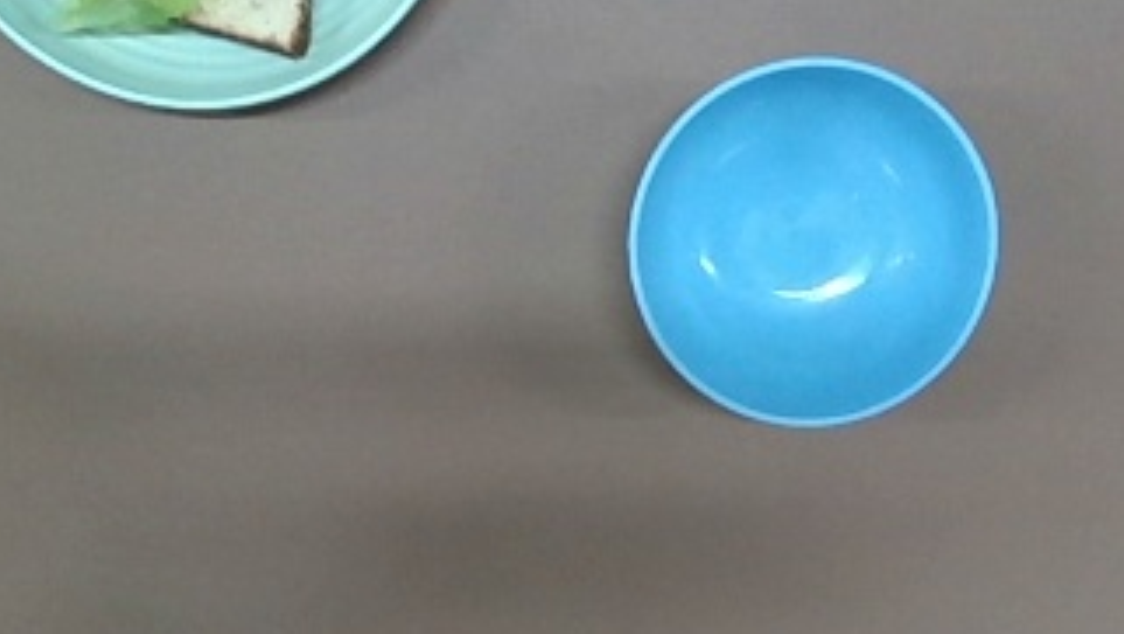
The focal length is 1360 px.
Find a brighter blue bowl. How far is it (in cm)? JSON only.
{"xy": [817, 215], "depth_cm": 53.0}
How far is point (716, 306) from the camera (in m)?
0.53
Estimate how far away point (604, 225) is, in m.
0.54
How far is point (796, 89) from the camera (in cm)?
50.2
